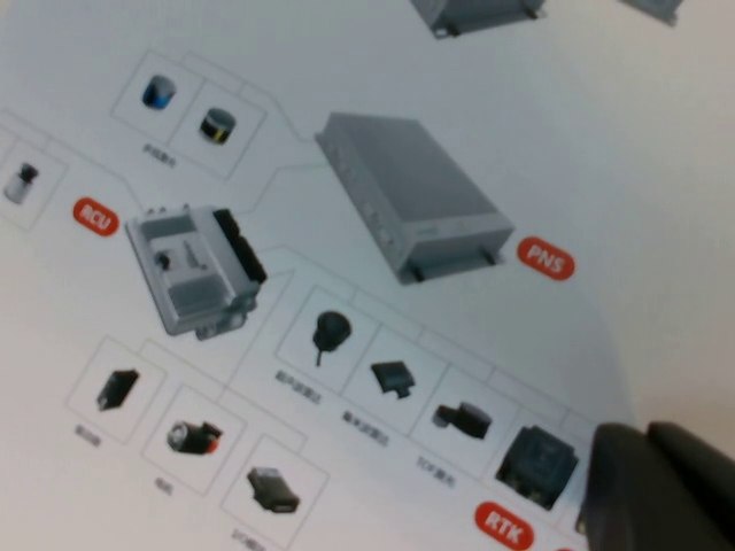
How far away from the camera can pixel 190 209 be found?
0.151 meters

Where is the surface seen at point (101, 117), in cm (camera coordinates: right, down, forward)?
(-5.9, -3.9, 15.7)

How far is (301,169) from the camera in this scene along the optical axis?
149 millimetres

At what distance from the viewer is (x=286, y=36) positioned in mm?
154

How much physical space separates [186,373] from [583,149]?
0.093 m

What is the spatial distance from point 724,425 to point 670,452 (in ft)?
0.111

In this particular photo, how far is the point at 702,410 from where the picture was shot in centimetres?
13.0

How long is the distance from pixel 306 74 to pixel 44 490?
0.105 metres

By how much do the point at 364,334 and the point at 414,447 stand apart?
0.024m

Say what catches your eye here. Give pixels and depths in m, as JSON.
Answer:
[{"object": "printed RTK label", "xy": [503, 526], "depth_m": 0.132}]

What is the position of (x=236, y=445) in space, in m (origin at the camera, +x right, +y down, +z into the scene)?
(-0.026, 0.032, 0.142)

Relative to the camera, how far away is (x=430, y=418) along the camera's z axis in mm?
137

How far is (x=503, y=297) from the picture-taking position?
13.9 cm

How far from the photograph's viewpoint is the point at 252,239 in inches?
5.82

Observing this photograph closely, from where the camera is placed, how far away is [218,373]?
0.145 metres
